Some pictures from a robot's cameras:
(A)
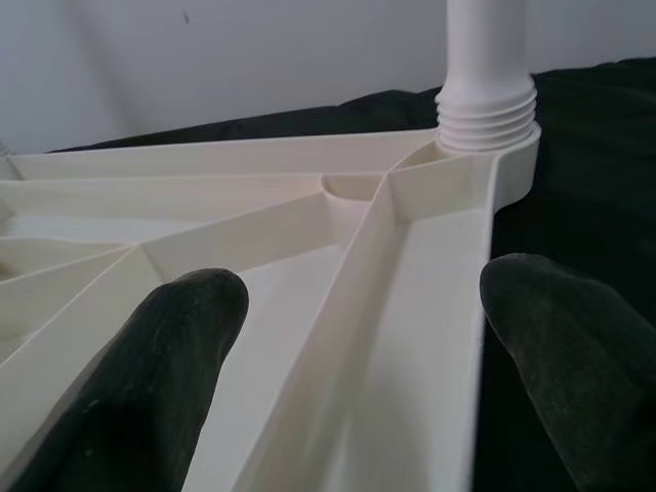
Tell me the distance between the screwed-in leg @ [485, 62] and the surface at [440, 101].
33mm
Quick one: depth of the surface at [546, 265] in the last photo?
83mm
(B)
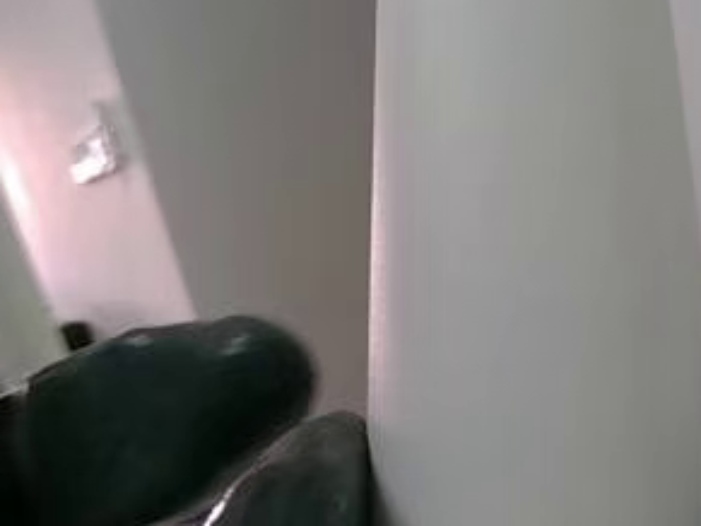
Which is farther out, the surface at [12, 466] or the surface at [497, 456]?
the surface at [12, 466]
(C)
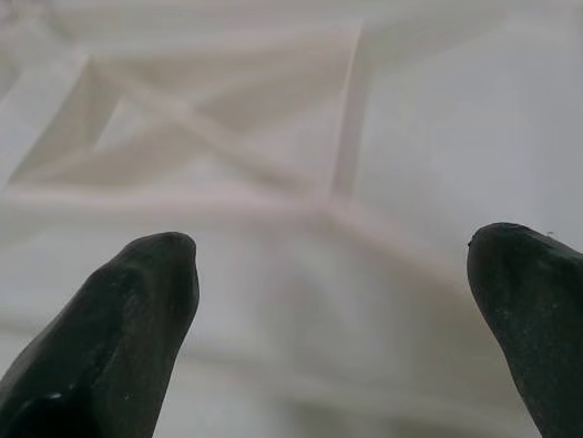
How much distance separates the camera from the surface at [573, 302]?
67mm
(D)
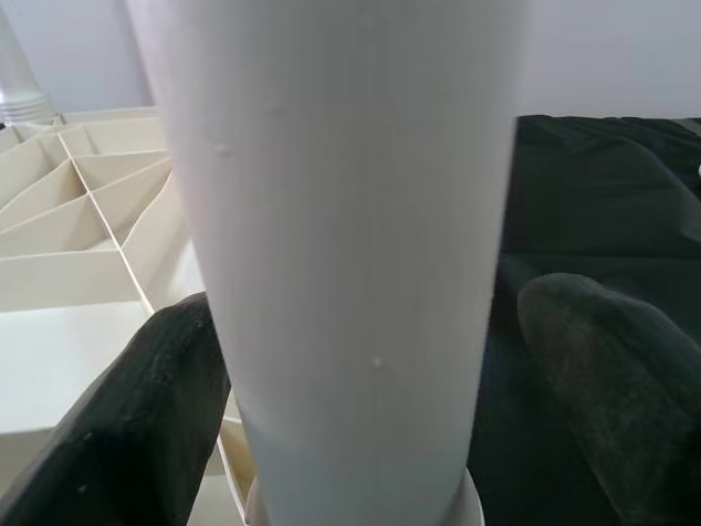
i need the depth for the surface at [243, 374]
66mm
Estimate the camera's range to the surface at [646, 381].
63mm
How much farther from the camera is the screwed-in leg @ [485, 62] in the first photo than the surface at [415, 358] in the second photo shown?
136mm
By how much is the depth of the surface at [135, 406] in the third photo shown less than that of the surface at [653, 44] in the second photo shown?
21mm
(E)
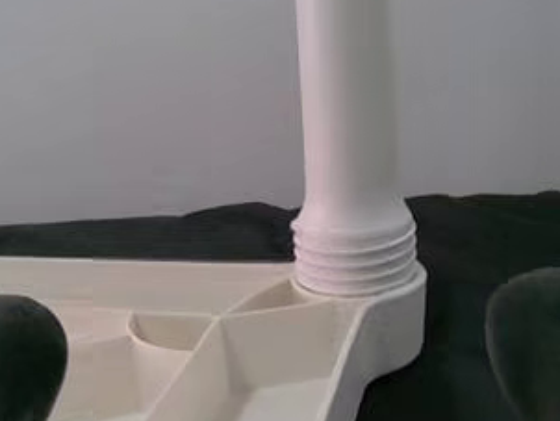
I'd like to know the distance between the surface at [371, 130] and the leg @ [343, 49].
34mm
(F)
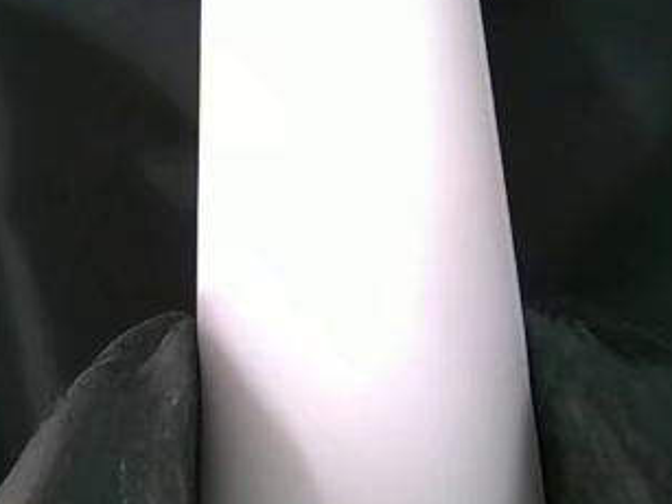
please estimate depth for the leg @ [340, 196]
90mm
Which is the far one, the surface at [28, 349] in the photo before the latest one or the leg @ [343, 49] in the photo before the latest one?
the leg @ [343, 49] in the photo before the latest one
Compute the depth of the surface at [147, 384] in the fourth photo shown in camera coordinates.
62mm
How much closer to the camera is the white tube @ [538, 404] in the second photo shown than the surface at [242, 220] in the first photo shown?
171mm
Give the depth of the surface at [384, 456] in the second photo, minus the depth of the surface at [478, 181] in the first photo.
-153mm
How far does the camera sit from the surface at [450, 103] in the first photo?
234mm
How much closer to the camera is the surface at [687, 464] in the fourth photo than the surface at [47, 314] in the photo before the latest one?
39mm
